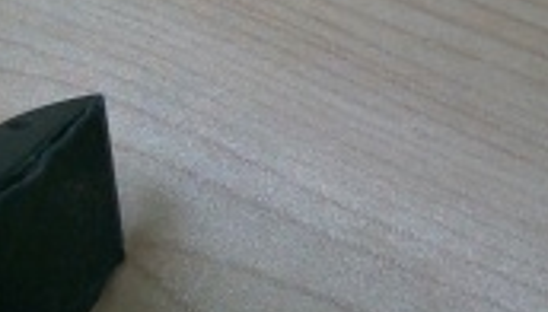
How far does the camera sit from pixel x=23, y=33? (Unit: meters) 0.118 m
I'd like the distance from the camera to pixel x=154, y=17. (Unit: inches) 4.6 in
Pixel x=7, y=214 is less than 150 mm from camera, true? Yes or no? Yes
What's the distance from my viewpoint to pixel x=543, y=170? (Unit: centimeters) 9.6 cm
